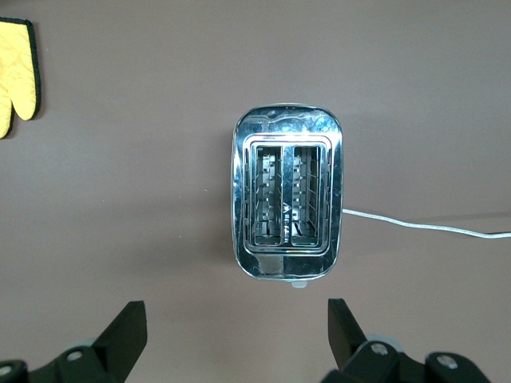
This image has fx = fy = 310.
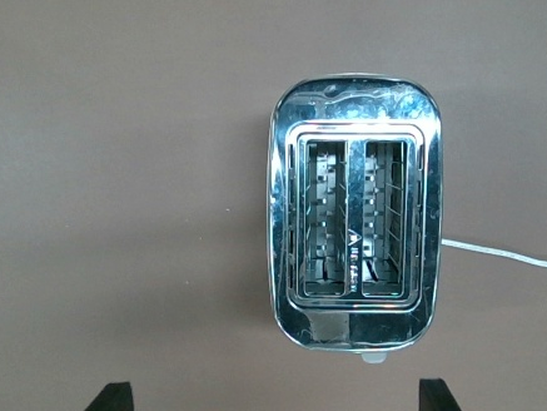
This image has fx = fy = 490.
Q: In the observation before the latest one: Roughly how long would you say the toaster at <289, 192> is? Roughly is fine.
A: around 10 in
